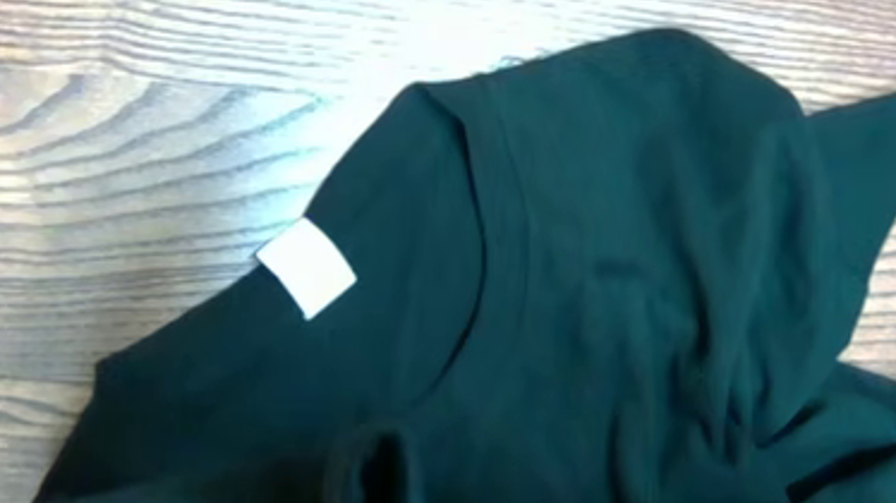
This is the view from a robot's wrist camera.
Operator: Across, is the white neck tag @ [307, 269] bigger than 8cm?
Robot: No.
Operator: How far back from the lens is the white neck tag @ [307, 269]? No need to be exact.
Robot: 32cm.
